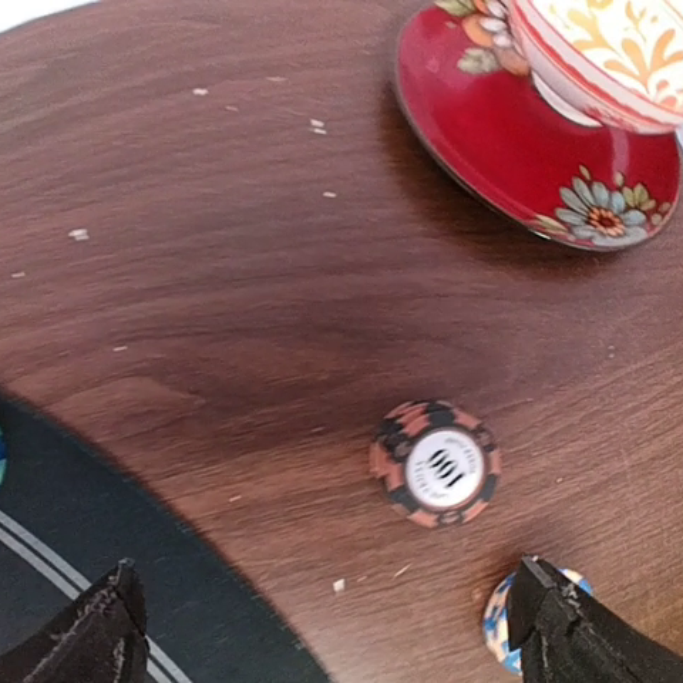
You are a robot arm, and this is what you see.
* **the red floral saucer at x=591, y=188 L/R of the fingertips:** Right
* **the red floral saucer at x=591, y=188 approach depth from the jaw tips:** 0.14 meters
